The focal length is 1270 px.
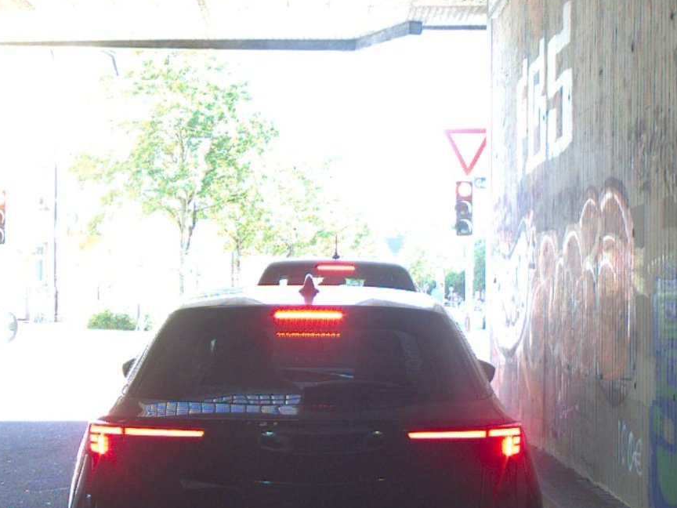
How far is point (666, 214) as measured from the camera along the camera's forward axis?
7961 mm

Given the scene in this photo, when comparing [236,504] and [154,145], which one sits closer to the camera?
[236,504]

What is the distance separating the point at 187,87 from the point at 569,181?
147 feet

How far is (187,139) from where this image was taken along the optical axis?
5454cm

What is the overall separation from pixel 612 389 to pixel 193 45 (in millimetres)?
9896

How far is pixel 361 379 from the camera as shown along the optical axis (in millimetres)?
4357

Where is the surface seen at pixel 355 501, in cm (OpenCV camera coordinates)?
(6, 79, 422)

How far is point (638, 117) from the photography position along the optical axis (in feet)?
28.5

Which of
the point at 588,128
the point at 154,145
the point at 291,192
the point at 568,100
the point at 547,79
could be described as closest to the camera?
the point at 588,128

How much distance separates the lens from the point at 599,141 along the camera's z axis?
9.89m

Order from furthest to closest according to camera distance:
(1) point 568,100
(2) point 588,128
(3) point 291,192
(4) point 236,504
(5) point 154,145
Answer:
(3) point 291,192, (5) point 154,145, (1) point 568,100, (2) point 588,128, (4) point 236,504

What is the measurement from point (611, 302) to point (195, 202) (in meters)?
51.4

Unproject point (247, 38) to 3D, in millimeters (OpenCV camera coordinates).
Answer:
(-1238, -2800, 17333)

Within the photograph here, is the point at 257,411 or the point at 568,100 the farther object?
the point at 568,100

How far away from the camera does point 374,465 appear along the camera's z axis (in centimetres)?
425

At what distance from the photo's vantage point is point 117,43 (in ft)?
57.9

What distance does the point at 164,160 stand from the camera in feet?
199

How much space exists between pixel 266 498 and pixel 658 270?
4578 mm

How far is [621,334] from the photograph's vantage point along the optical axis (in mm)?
9061

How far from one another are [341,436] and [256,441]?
0.28m

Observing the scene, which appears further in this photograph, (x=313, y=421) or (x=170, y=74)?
(x=170, y=74)

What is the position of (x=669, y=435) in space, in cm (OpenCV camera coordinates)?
(208, 108, 787)

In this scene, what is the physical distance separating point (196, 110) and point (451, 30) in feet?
131
